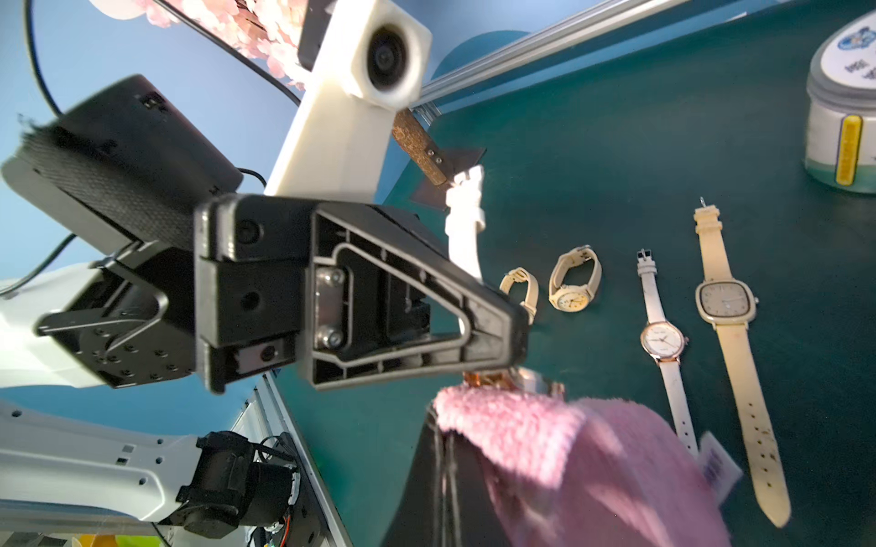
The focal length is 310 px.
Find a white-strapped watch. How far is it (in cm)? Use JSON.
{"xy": [570, 297], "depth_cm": 31.5}
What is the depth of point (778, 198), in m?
0.266
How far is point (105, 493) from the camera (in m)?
0.292
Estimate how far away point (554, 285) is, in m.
0.340
